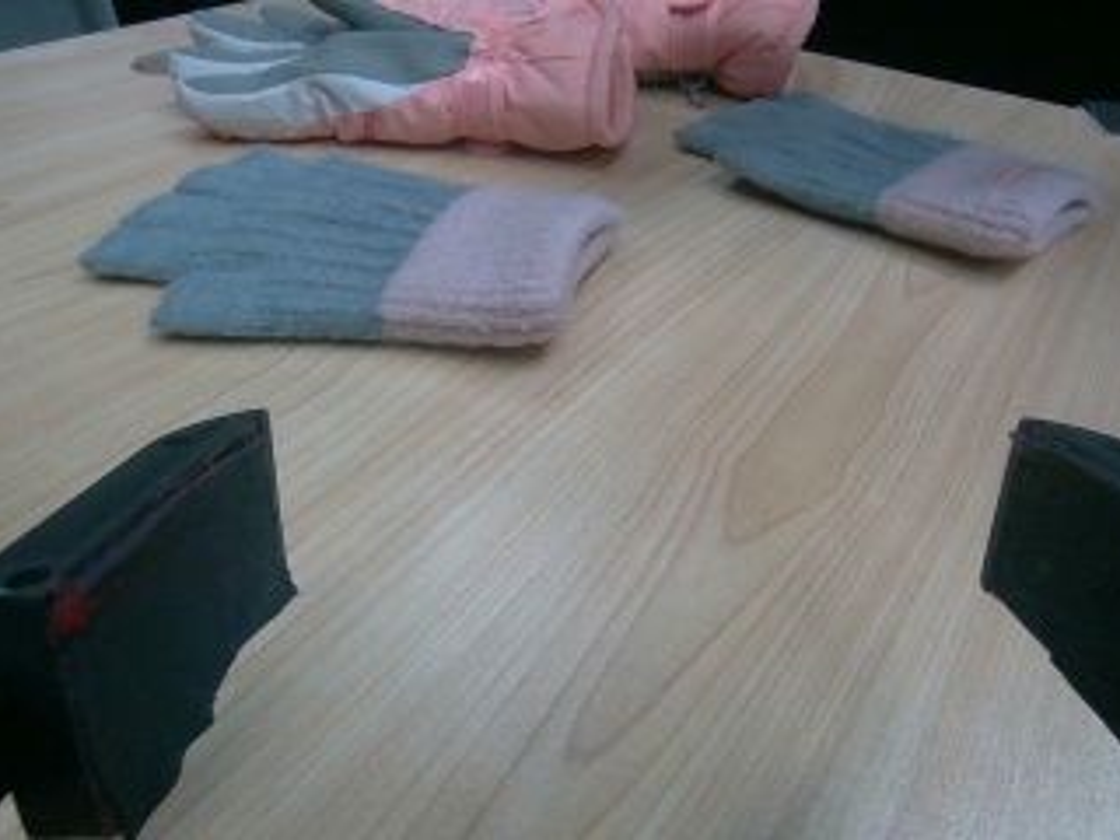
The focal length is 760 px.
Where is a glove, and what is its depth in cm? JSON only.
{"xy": [953, 194], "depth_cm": 26.3}
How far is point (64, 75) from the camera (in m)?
0.387
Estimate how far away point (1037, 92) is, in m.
0.435
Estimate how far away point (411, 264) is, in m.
0.220
